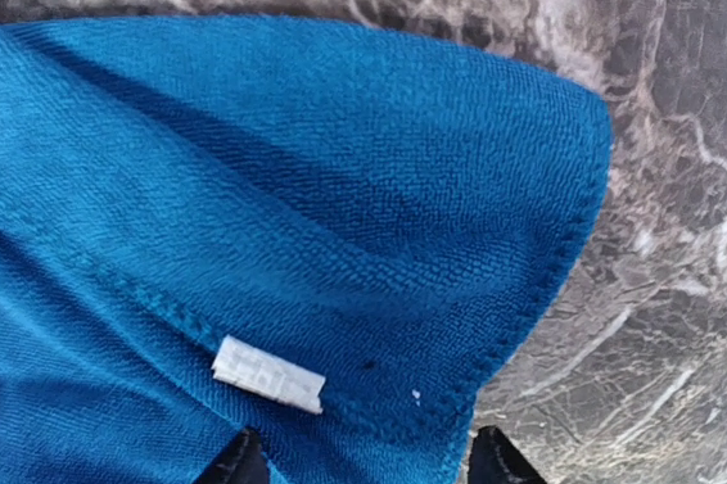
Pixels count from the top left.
camera-to-little white tag distance: 9cm
camera-to-royal blue towel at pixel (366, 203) distance: 9cm
the royal blue towel in-plane fingertip correction: 0cm to the left and 5cm up
the little white tag side-to-side offset relative to the gripper: 3cm to the left
wrist image vertical delta from the gripper's centerline to the little white tag: 2cm up
